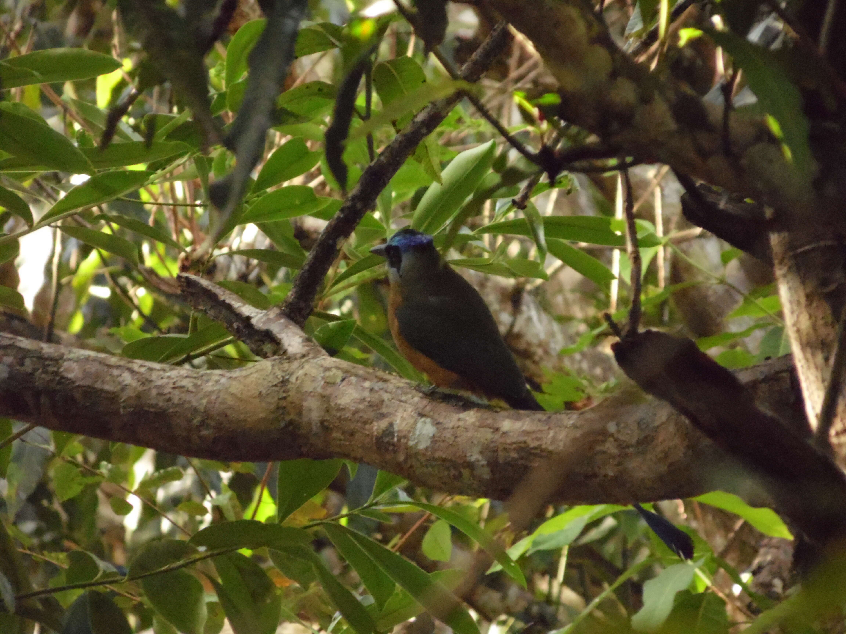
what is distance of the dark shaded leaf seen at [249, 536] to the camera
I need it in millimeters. Its depth is about 1135 millimeters.
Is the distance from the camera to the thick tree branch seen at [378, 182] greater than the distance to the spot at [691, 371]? yes
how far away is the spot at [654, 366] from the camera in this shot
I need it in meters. The camera is 0.807 meters from the spot at [654, 366].
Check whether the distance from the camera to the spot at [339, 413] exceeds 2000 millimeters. no
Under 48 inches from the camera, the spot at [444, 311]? no
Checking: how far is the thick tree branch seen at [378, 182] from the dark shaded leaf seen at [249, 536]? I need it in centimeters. About 39.2 centimeters, straight-line.
